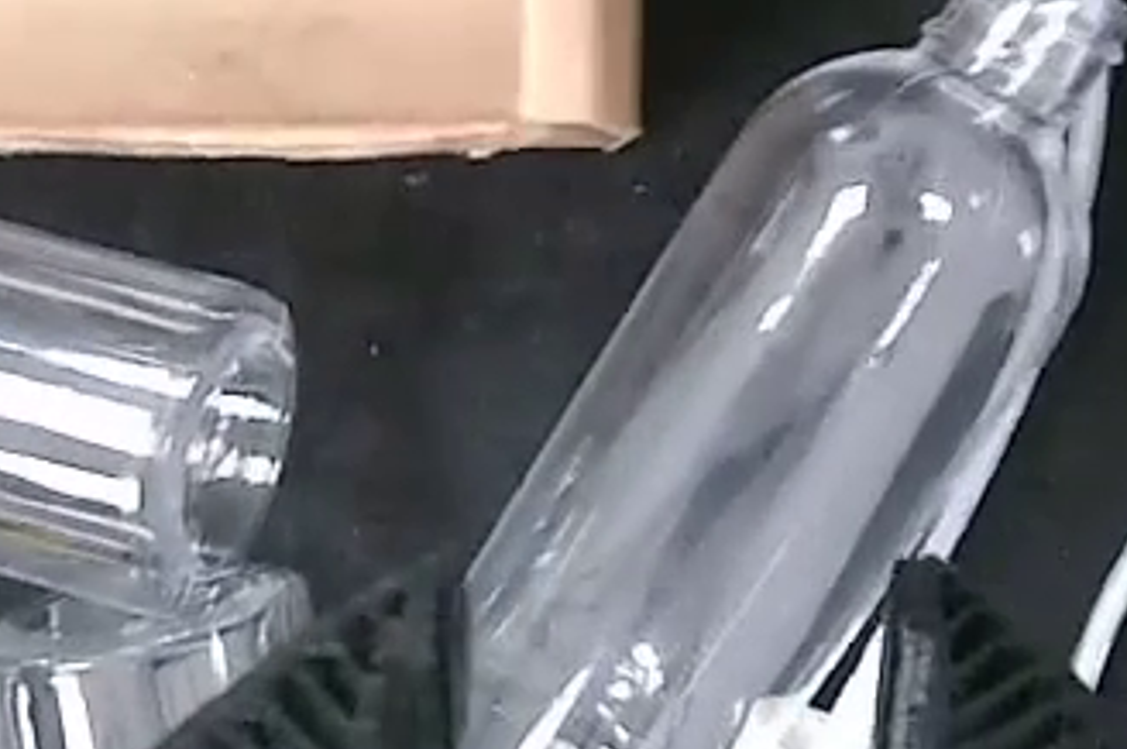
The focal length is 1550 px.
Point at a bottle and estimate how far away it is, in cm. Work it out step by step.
Pixel: (871, 276)
Edges: (636, 300), (939, 502)
Size in pixels = sqrt((939 - 636)^2 + (502 - 300)^2) = 364 px
Real size ≈ 4.1 cm
Distance = focal length * real size / size in pixels = 1550 * 4.1 / 364 = 17.5 cm
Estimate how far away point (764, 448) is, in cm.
16.5
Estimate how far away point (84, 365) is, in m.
0.18
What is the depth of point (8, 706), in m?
0.19
